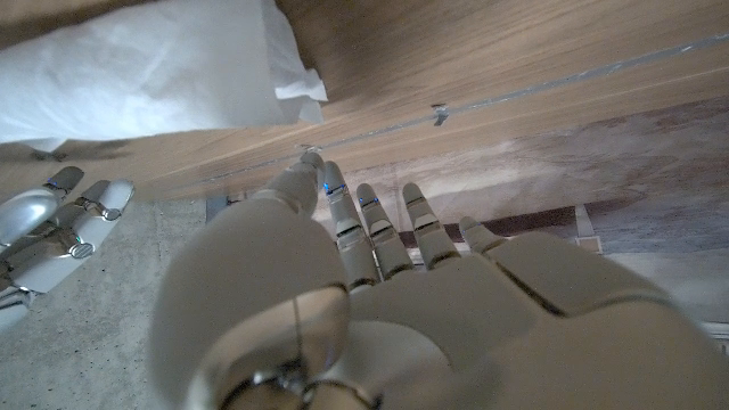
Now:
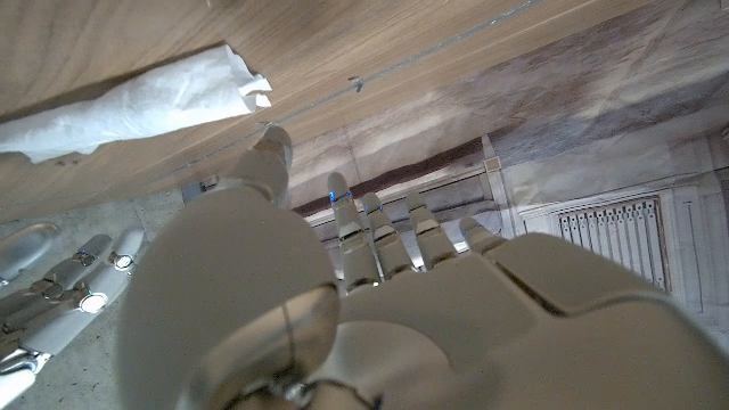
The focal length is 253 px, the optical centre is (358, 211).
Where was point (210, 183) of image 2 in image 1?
[235, 199]
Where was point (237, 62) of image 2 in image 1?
[281, 31]
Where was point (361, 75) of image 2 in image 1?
[450, 103]
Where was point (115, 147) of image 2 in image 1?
[108, 147]
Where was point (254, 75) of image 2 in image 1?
[307, 71]
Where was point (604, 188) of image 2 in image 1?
out of view
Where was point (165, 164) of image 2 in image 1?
[183, 175]
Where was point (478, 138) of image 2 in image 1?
[570, 207]
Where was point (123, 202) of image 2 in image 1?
[143, 203]
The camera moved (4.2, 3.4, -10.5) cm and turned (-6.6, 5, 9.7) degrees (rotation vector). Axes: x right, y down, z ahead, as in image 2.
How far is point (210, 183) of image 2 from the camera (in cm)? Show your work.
Same point in image 1: (235, 199)
Lens distortion: small
With the camera's turn undone = (235, 199) rotated by (6.6, -5, -9.7) degrees = (203, 192)
Disparity in y = 192 - 183 = 9 px, too small to triangulate
Estimated depth ≈ 89.8 cm
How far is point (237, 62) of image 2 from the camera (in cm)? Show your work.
Same point in image 1: (281, 31)
Lens distortion: small, but non-square pixels can throw off triangulation
Estimated depth ≈ 20.0 cm
